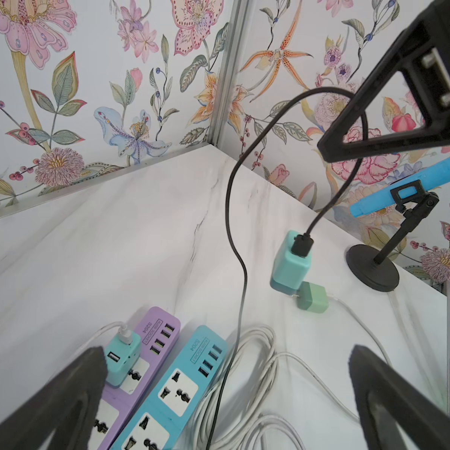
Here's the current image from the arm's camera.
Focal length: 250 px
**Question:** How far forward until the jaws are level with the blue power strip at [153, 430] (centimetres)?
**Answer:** Around 7.2 centimetres

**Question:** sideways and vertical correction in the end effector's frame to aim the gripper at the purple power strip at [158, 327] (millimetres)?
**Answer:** Left: 91 millimetres; down: 174 millimetres

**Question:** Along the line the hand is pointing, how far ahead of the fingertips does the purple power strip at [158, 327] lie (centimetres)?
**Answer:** Around 16.9 centimetres

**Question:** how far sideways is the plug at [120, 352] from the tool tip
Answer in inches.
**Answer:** Left: 4.3 inches

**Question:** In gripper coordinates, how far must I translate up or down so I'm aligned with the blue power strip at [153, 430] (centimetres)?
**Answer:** Down: 19.9 centimetres

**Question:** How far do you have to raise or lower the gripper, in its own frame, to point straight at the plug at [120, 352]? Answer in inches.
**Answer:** Down: 5.4 inches

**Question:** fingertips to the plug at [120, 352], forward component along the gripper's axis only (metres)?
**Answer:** Around 0.108 metres

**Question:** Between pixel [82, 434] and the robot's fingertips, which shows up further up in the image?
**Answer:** The robot's fingertips

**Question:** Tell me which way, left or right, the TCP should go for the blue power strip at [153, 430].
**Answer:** Left

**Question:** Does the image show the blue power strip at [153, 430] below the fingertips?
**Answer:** Yes

